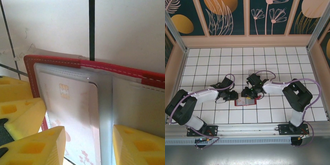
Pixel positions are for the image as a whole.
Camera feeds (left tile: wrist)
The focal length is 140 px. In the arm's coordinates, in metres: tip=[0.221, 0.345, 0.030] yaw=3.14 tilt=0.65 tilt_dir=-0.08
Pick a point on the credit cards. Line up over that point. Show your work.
Credit cards: at (73, 112)
Spot straight below the gripper: (94, 127)
Gap right in the image ≈ -0.018 m
Gap up in the image ≈ 0.006 m
Image right, in the arm's axes = (cos(yaw), sin(yaw)) = (cos(3.14), sin(3.14)) = (-1.000, 0.002)
Image up, in the arm's axes = (-sin(yaw), cos(yaw)) = (-0.002, -1.000)
Move = gap right × image right + gap up × image up = -0.018 × (-1.000, 0.002) + 0.006 × (-0.002, -1.000) = (0.018, -0.006) m
New position = tip + move = (0.221, 0.345) + (0.018, -0.006) = (0.239, 0.339) m
Distance to move = √(0.018² + (-0.006)²) = 0.019 m
Already lined up (within 0.02 m)? 0.019 < 0.02, so yes
